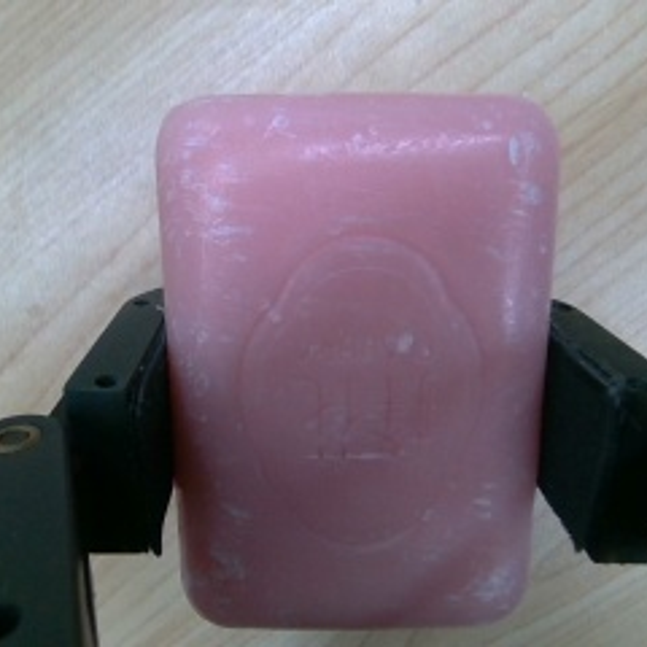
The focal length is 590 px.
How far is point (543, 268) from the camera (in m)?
0.07
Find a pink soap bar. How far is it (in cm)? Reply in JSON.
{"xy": [359, 208], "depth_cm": 6.6}
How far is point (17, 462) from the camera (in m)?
0.06
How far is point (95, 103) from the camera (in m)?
0.12
